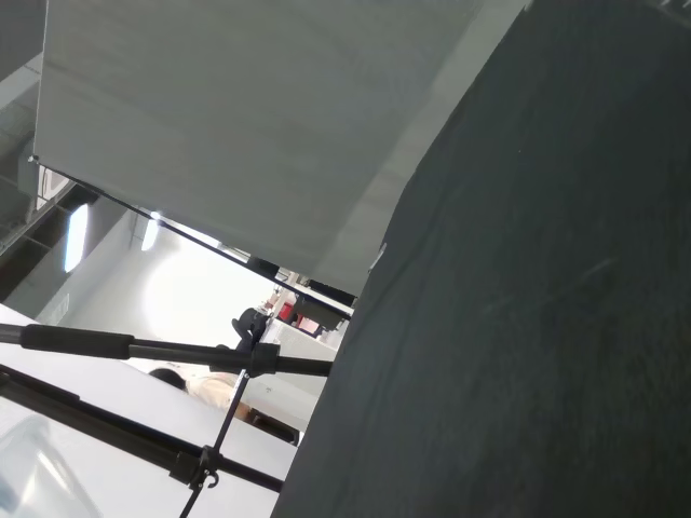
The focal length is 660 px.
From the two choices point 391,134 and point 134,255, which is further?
point 134,255

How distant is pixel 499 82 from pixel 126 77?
2.919 ft

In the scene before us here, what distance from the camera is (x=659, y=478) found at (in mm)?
155

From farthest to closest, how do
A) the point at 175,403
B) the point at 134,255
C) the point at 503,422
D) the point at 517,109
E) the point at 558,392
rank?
the point at 134,255 > the point at 175,403 > the point at 517,109 > the point at 503,422 > the point at 558,392

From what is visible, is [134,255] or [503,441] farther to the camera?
[134,255]

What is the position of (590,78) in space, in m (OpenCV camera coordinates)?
(0.133, -0.101, 0.367)

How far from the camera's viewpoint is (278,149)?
1319mm

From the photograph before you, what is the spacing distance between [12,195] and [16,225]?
28.9cm

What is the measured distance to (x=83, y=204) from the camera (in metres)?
6.971

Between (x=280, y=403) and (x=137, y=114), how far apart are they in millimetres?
1759

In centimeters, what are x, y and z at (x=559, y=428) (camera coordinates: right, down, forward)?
(6.6, 5.3, 20.8)

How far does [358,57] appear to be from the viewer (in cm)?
113.3

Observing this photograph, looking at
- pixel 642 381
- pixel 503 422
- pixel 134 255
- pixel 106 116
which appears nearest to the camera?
pixel 642 381

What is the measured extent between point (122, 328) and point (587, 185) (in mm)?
7440

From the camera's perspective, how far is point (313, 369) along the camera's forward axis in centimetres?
78.4

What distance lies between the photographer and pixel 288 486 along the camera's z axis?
0.620 m

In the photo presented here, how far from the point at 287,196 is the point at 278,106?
0.731ft

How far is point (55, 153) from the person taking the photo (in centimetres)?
151.4

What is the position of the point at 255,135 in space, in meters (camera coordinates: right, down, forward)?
(-0.185, -0.248, 1.308)

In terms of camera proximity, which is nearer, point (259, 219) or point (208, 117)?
point (208, 117)

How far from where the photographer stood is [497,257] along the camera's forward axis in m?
0.361

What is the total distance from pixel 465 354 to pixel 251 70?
3.238ft

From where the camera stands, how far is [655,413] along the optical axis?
168 millimetres
